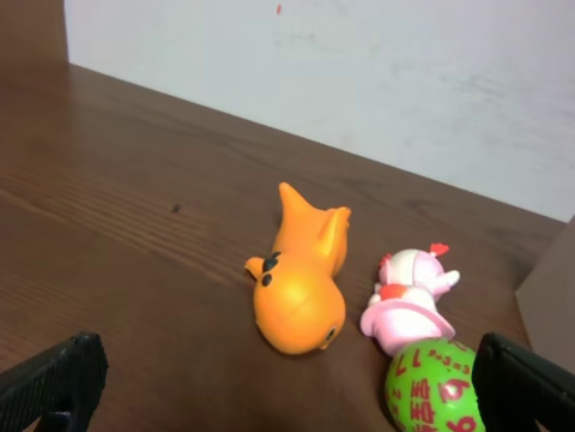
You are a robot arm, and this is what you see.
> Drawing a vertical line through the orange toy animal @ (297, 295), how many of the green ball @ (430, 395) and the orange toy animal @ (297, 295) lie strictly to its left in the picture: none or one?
None
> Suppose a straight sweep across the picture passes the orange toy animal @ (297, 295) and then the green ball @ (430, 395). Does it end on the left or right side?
Right
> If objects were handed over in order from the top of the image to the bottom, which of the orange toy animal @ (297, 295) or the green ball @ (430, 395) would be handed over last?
The green ball
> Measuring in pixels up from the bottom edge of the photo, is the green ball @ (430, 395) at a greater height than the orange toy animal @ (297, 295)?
No
